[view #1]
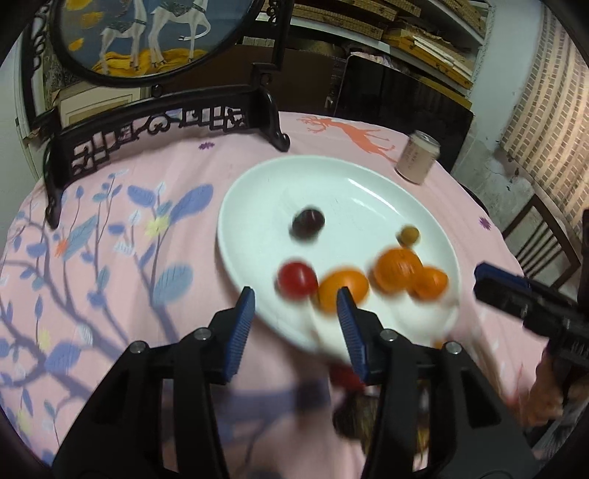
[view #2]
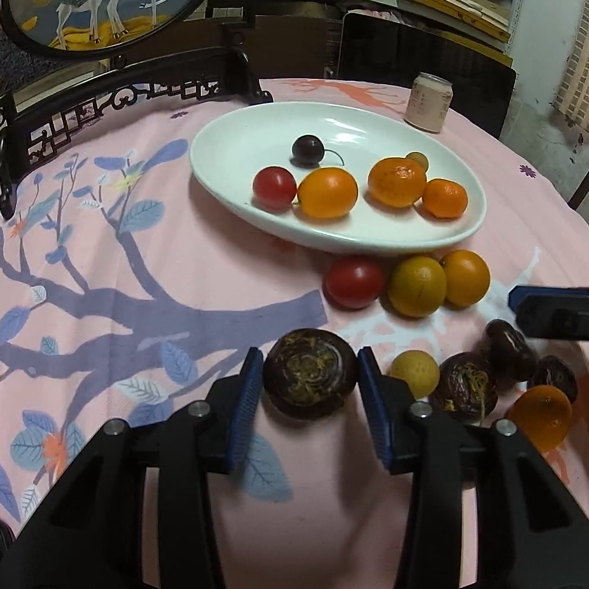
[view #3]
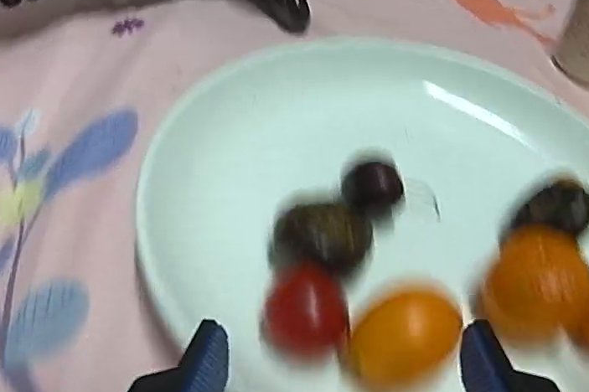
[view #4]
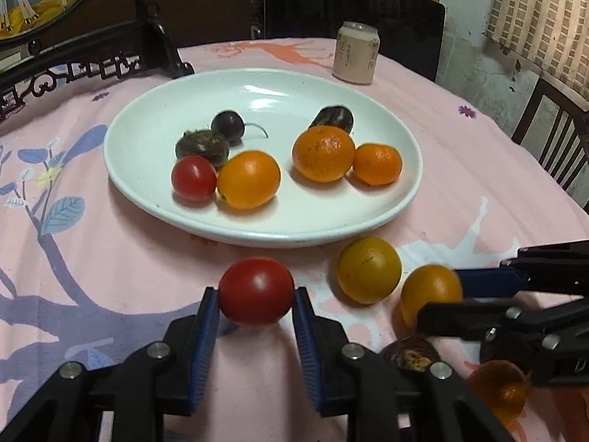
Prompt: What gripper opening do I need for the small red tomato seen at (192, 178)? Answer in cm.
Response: I'd put it at 2.9 cm.

